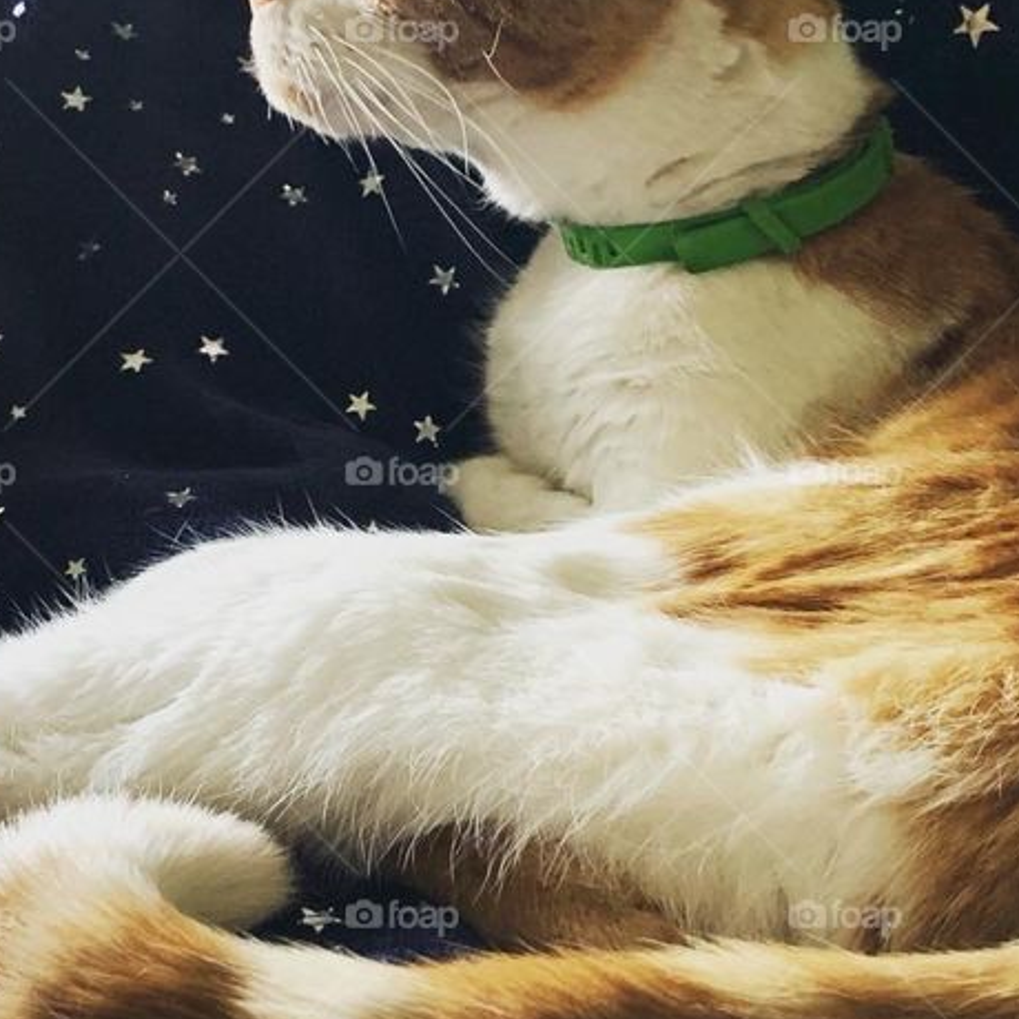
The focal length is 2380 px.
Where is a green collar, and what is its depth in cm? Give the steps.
Position in the image: (745, 220)
Endpoints: (581, 264), (887, 176)
Apparent size = √((887 - 581)² + (264 - 176)²) = 318 px
True size ≈ 7.3 cm
Depth = focal length × true size / apparent size = 2380 × 7.3 / 318 = 54.6 cm
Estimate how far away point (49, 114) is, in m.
0.600
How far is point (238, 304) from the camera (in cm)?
61.4
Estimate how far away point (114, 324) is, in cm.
60.3
